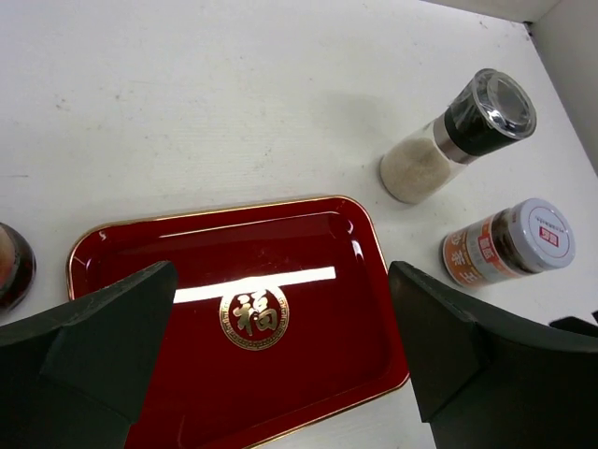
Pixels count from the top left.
Determine the physical width of the jar at (524, 240). (in cm) No need to be exact.
6 centimetres

Estimate depth: the red-capped bottle at (17, 259). (in cm) No need to be exact.
21 centimetres

Give the depth of the jar at (524, 240) relative to the camera. (in cm) No need to be exact.
29 centimetres

The jar at (524, 240) is how far from the red-capped bottle at (17, 259) in cm? No need to be exact.
35 centimetres

